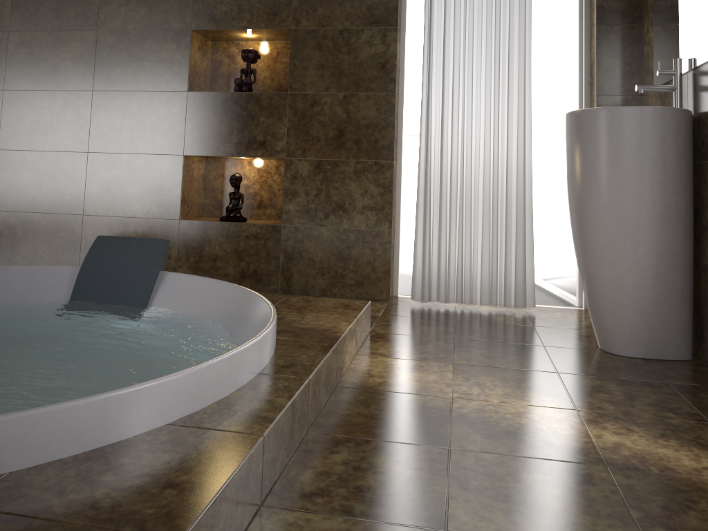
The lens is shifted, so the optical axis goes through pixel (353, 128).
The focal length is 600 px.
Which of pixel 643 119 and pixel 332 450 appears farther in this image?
pixel 643 119

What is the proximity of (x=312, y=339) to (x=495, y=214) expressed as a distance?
1446 millimetres

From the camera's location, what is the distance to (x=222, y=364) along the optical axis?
1.28 metres

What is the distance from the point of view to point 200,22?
3388 millimetres

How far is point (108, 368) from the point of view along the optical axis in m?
1.57

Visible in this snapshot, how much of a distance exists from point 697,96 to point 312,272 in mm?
1956

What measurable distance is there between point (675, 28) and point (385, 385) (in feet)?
5.93

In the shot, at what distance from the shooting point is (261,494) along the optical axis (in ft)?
3.58

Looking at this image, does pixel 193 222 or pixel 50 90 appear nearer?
pixel 193 222

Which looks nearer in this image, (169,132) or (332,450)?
(332,450)

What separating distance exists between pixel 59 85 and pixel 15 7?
58cm

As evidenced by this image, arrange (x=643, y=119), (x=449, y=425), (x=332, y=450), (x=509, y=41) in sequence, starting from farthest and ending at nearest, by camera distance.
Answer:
(x=509, y=41)
(x=643, y=119)
(x=449, y=425)
(x=332, y=450)

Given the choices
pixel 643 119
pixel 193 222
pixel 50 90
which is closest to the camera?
pixel 643 119

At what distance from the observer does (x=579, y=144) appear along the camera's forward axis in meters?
2.25

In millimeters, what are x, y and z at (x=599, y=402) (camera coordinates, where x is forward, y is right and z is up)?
(1685, 691, -775)

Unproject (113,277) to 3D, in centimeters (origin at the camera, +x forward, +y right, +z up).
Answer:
(239, -96, -60)

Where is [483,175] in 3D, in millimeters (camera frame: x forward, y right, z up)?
(2985, 648, -236)

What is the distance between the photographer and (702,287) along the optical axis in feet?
6.98

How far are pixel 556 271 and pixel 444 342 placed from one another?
145 centimetres

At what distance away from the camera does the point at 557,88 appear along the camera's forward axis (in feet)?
11.7

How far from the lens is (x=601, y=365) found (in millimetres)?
2049

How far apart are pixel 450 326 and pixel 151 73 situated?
83.8 inches

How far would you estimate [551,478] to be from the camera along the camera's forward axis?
1233 mm
